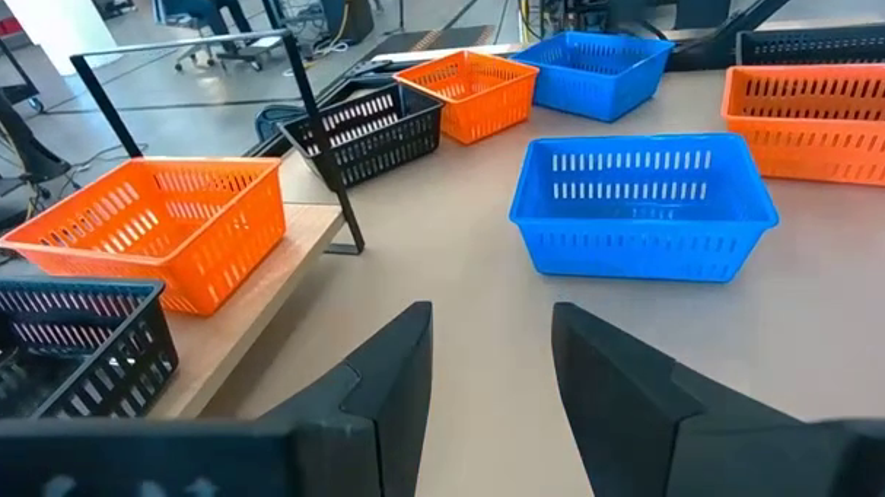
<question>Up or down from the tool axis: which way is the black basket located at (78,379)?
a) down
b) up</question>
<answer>a</answer>
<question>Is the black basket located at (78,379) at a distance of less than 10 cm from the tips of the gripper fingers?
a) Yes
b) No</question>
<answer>b</answer>
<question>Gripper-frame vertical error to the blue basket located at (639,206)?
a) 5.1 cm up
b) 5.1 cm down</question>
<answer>b</answer>
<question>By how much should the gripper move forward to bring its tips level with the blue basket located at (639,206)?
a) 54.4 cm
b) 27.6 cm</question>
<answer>b</answer>
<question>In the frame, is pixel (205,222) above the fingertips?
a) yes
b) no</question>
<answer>a</answer>
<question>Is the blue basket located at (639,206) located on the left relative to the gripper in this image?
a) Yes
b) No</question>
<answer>b</answer>
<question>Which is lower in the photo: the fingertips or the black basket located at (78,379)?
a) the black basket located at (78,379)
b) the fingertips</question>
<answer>a</answer>
